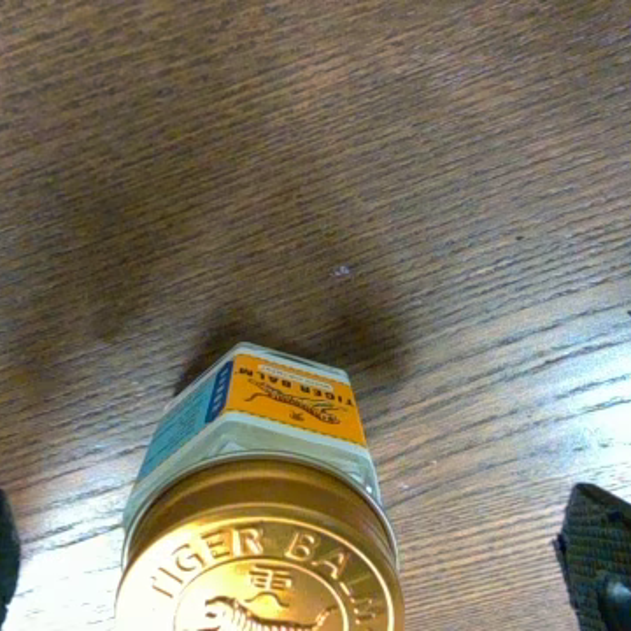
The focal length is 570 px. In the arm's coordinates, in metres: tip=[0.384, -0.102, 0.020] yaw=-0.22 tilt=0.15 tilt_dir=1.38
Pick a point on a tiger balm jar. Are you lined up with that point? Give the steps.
Tiger balm jar: pixel (256, 509)
Spot straight below the gripper: (289, 518)
Offset right in the image ≈ -0.004 m
Offset up in the image ≈ 0.013 m
Image right, in the arm's axes = (cos(yaw), sin(yaw)) = (cos(-0.22), sin(-0.22)) = (0.976, -0.218)
Image up, in the arm's axes = (-sin(yaw), cos(yaw)) = (0.218, 0.976)
Move = offset right · image right + offset up · image up = -0.004 · (0.976, -0.218) + 0.013 · (0.218, 0.976) = (-0.001, 0.014) m
Goal = tip + move = (0.384, -0.102) + (-0.001, 0.014) = (0.383, -0.088) m
Distance to move = √((-0.001)² + 0.014²) = 0.014 m
Lined up (within 0.02 m)? 0.014 < 0.02, so yes
